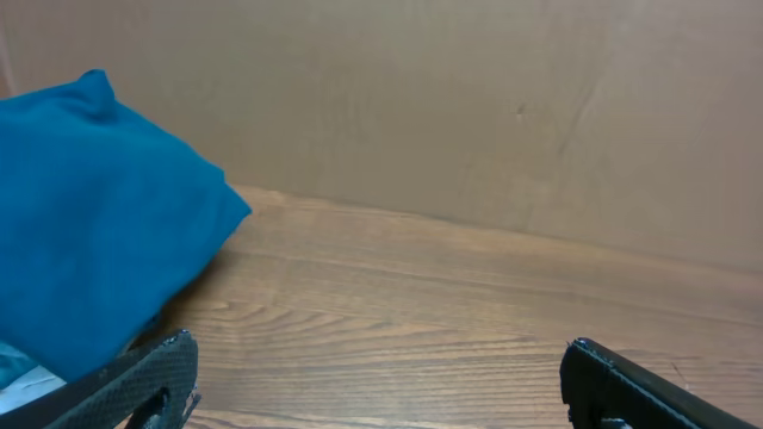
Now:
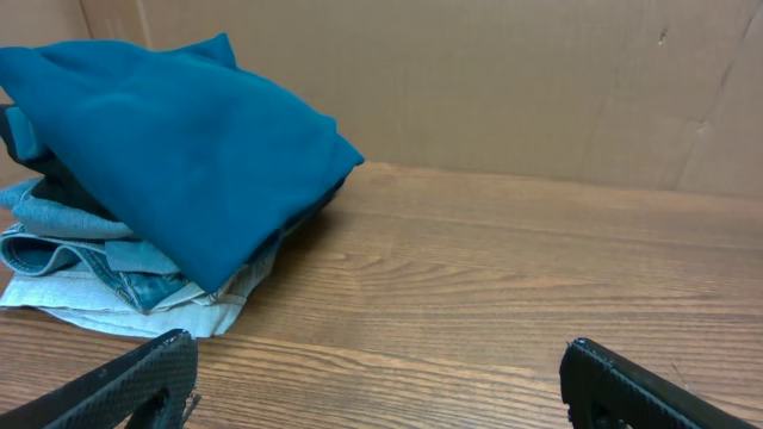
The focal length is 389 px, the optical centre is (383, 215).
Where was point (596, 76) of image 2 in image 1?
[469, 137]
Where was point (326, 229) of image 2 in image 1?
[210, 273]
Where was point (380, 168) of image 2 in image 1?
[271, 198]
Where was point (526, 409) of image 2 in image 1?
out of view
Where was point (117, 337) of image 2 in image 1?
out of view
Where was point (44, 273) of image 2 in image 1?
out of view
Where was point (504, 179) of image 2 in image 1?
[387, 215]
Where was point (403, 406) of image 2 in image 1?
out of view
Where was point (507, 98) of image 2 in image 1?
[393, 145]
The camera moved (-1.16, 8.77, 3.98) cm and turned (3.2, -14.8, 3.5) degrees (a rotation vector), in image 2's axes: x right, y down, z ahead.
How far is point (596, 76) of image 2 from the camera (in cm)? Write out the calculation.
Same point in image 1: (469, 137)
Lens distortion: small
With the camera's turn undone = (469, 137) rotated by (-3.2, 14.8, -3.5) degrees = (577, 144)
Disparity in y = 144 - 76 = 68 px
Pixels from centre = 144 - 215 = -71 px
Depth = (focal length * move down - pixels from centre * move ahead) / disparity = (389 * 8.77 - (-71) * 3.98) / 68 = (3411.53 - (-282.58)) / 68 = 3694.11 / 68 = 54.3 cm
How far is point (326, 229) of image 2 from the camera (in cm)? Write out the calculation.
Same point in image 1: (210, 273)
Lens distortion: small
With the camera's turn undone = (210, 273) rotated by (-3.2, 14.8, -3.5) degrees = (323, 297)
Disparity in y = 297 - 229 = 68 px
Pixels from centre = 297 - 215 = 82 px
Depth = (focal length * move down - pixels from centre * move ahead) / disparity = (389 * 8.77 - 82 * 3.98) / 68 = (3411.53 - 326.36) / 68 = 3085.17 / 68 = 45.4 cm
